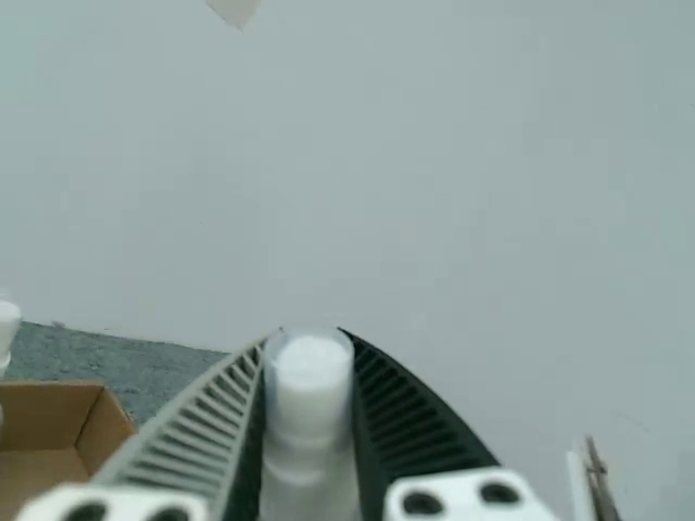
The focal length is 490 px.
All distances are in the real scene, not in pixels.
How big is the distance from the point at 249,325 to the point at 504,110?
1.429 ft

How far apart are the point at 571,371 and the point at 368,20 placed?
0.50 m

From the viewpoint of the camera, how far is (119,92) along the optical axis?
0.43 m

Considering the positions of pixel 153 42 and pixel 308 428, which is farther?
pixel 153 42

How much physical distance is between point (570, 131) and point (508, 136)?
0.250 ft

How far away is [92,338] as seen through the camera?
50.7cm

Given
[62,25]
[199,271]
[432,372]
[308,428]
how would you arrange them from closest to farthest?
1. [308,428]
2. [62,25]
3. [199,271]
4. [432,372]

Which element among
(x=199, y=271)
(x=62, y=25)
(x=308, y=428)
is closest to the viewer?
(x=308, y=428)

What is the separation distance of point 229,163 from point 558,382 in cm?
50.5

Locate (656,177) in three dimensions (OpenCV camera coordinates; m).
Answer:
(0.388, -0.108, 0.612)

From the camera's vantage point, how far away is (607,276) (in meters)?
0.64

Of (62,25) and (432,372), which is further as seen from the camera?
(432,372)

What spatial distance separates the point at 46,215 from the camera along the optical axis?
431 millimetres

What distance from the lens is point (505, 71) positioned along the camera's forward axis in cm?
59.6

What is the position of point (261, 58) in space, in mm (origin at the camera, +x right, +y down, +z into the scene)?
(-83, -204, 485)

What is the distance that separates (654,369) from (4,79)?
718 millimetres

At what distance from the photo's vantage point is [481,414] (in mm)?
714

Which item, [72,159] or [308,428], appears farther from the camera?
[72,159]

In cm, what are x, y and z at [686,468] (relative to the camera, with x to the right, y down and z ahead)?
(38.7, 23.2, 55.1)

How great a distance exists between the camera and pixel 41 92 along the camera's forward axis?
1.283 ft

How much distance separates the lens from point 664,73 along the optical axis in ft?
1.87

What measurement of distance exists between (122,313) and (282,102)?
279 mm

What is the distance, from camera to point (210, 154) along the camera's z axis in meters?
0.50
